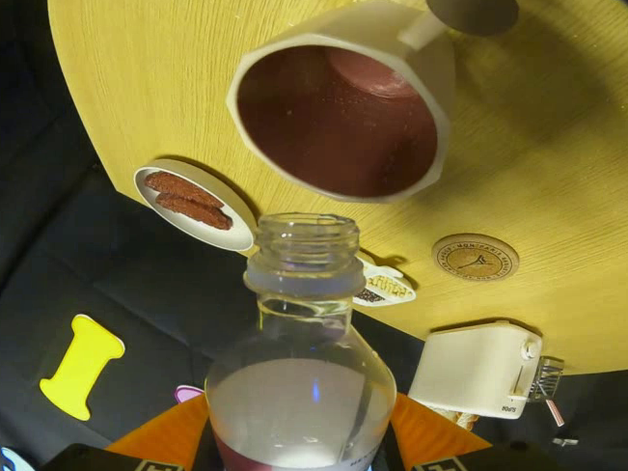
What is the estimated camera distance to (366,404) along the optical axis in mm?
83

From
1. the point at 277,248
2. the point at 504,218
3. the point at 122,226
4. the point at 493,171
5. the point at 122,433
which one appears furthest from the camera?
the point at 122,226

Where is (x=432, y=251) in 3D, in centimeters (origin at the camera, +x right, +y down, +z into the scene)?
(13.7, 1.9, 34.6)

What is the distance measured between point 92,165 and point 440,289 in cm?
91.9

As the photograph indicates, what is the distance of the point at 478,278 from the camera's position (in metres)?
0.35

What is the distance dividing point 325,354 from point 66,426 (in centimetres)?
84.1

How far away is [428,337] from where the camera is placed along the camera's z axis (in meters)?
0.52

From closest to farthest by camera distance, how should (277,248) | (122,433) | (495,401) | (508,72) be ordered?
(277,248) < (508,72) < (495,401) < (122,433)

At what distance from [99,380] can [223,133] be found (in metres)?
0.66

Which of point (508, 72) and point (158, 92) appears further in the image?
point (158, 92)

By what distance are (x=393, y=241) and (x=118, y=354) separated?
0.62 metres

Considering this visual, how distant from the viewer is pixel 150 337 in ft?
1.90

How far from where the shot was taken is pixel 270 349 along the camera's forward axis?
0.295ft

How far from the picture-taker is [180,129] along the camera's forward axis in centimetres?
31.5

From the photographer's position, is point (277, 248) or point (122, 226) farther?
point (122, 226)

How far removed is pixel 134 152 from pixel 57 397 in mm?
677

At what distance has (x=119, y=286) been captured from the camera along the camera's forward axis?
0.61 meters

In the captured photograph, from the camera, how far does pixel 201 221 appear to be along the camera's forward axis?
49.0cm

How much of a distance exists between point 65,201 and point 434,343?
97.4cm

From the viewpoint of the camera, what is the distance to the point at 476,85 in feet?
0.47

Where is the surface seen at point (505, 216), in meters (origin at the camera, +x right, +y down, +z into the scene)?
(0.166, -0.022, 0.239)

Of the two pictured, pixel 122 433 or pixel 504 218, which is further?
pixel 122 433

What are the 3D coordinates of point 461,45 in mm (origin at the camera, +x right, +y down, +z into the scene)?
(77, -115, 122)
